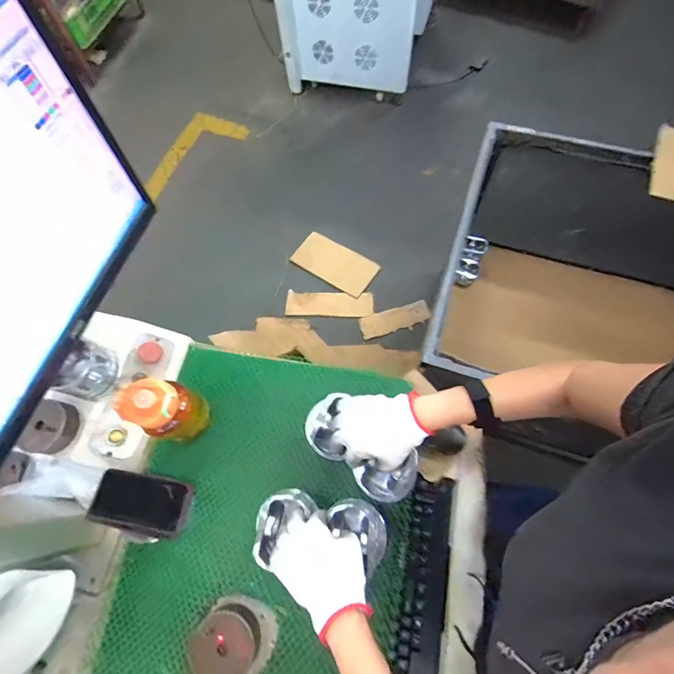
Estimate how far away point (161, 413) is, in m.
0.55
